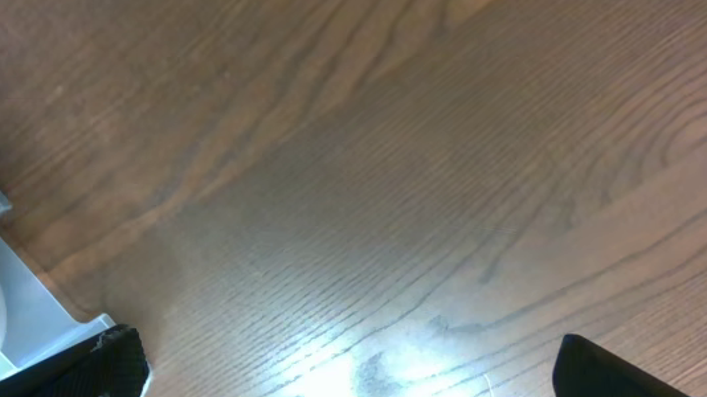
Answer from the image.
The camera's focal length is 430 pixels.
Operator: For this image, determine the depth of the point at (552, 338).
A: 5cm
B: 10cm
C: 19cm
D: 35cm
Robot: D
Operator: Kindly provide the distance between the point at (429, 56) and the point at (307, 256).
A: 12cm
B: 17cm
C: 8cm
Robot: B
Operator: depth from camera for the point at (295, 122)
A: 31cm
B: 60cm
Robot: A
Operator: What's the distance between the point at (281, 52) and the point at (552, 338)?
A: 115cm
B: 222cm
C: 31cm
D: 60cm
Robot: C
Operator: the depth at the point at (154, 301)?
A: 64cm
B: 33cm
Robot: B
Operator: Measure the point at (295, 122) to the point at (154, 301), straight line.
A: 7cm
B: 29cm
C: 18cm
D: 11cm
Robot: C
